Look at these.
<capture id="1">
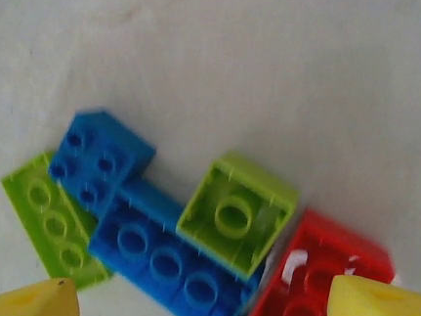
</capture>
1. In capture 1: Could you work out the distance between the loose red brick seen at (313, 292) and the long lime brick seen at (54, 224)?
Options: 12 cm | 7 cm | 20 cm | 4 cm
12 cm
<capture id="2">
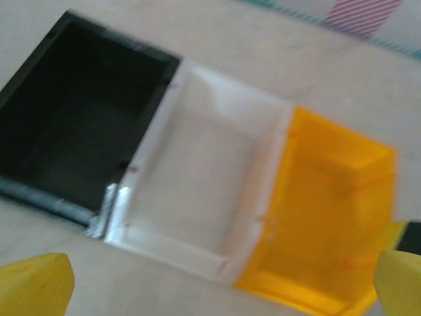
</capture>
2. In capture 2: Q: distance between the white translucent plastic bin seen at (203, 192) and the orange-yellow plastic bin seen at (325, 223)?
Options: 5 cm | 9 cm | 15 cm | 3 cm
15 cm
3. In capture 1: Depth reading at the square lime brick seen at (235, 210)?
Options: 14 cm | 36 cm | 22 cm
14 cm
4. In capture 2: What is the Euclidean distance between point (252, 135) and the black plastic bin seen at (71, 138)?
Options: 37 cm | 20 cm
20 cm
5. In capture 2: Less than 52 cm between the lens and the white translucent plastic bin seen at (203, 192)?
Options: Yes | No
Yes
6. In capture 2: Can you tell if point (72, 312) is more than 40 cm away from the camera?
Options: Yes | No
No
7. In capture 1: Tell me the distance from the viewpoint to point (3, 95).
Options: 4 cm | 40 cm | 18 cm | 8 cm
18 cm
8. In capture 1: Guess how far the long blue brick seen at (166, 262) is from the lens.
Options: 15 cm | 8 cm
15 cm
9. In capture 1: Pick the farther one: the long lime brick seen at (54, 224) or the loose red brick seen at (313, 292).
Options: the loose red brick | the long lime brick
the long lime brick
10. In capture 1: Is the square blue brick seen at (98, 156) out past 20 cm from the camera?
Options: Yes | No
No
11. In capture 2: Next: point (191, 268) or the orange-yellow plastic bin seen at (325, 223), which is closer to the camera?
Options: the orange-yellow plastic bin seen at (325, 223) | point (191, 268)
point (191, 268)
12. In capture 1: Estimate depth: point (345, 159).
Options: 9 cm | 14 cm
14 cm
